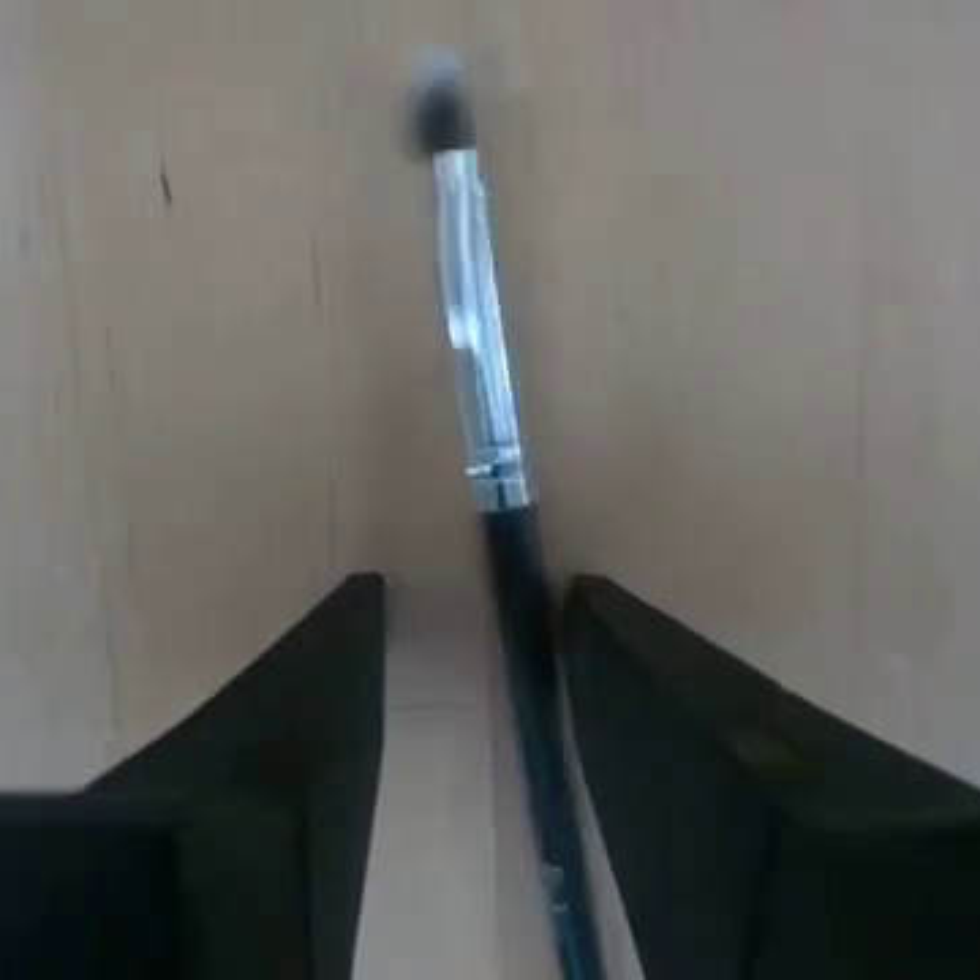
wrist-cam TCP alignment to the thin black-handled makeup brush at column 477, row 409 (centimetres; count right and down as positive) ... [0, -3]
